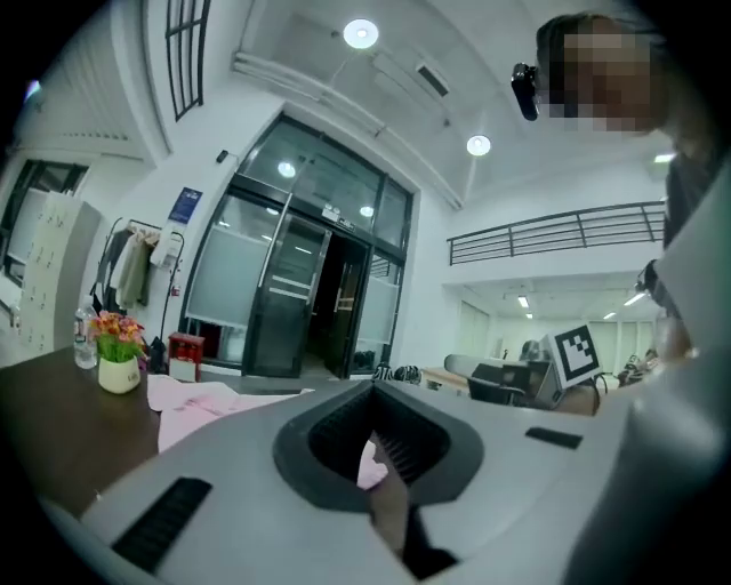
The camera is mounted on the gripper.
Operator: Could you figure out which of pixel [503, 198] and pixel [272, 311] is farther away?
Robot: pixel [503, 198]
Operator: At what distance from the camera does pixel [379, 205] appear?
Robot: 3.43 m
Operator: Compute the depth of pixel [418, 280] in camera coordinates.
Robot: 3.59 m
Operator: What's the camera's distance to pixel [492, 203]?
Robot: 3.61 m
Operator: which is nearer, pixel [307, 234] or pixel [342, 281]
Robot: pixel [307, 234]
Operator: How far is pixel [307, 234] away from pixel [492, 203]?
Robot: 4.50 m
